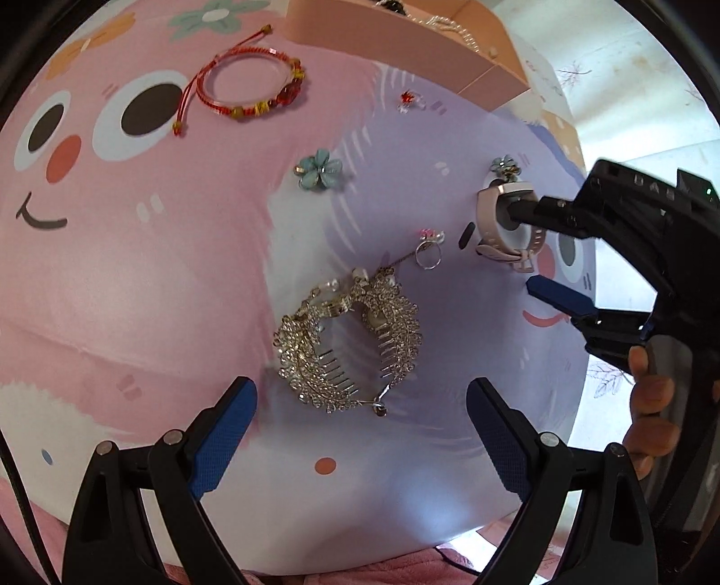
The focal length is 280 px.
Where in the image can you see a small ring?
(429,251)

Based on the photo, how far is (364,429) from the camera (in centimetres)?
14.6

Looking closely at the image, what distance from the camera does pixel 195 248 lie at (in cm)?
11.3

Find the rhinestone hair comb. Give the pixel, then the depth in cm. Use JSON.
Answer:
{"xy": [348, 341], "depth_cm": 14.0}

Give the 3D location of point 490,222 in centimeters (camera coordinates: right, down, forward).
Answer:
(8.2, -5.2, 15.4)

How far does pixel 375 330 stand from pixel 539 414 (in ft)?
0.648

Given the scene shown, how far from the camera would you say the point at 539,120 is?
0.661 feet

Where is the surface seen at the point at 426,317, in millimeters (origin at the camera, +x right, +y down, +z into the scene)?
(39, 7, 155)

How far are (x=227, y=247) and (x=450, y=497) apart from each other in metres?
0.234

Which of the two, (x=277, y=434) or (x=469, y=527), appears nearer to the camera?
(x=277, y=434)

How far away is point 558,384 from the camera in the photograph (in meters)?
0.215

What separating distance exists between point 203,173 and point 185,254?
0.041 metres

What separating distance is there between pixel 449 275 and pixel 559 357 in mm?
162

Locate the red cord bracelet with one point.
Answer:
(252, 88)

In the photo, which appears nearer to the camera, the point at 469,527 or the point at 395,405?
the point at 395,405

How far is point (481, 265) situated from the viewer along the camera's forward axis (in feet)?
0.552

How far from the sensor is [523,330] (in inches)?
7.36

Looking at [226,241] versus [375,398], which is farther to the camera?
[375,398]

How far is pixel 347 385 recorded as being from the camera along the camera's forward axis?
14.0 centimetres

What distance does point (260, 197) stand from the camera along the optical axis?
4.79 inches
